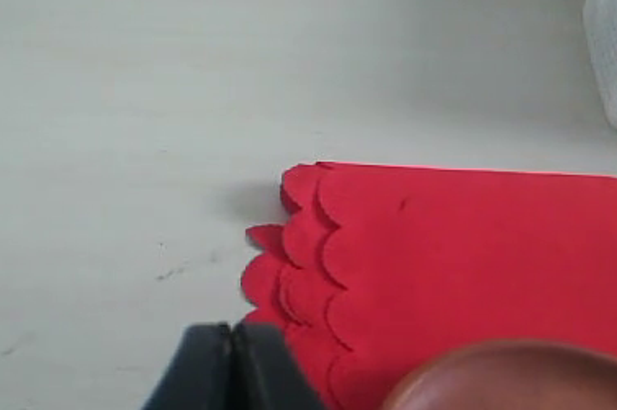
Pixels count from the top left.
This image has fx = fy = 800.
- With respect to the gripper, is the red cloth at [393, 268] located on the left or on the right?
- right
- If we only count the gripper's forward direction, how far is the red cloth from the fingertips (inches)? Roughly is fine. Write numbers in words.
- nine inches
